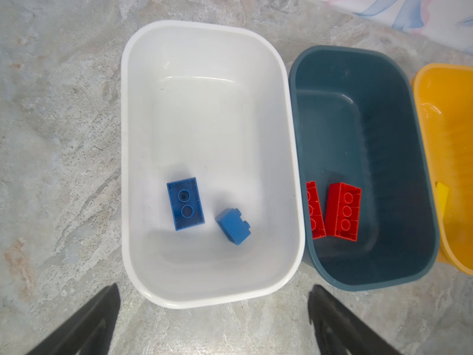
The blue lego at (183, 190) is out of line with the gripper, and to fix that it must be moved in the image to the right.
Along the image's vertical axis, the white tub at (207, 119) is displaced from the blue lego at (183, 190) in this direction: up.
